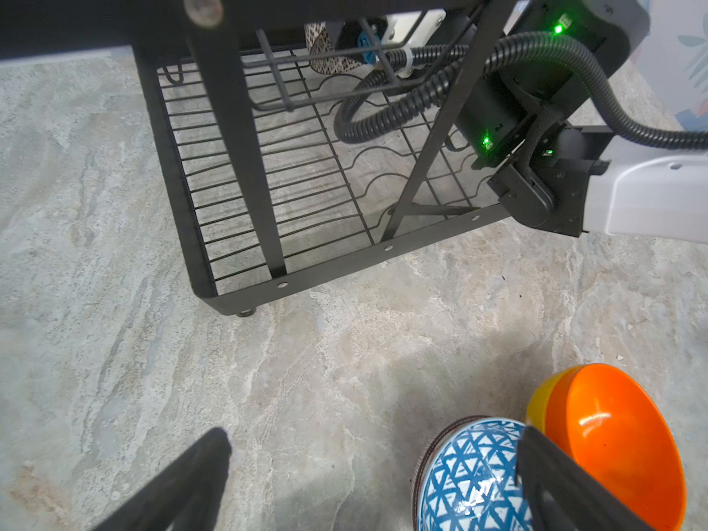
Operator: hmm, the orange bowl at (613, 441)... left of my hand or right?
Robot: right
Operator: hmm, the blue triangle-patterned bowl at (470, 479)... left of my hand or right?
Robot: right
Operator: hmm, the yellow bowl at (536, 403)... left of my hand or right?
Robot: right
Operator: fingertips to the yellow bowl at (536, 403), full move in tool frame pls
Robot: Right: 14.5 centimeters, down: 12.6 centimeters, forward: 12.2 centimeters.
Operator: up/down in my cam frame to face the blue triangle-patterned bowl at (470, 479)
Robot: down
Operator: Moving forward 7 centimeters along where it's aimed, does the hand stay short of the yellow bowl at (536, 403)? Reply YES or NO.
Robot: YES.
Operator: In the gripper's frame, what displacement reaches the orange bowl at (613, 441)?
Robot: Right: 21.3 centimeters, down: 15.4 centimeters, forward: 10.7 centimeters.
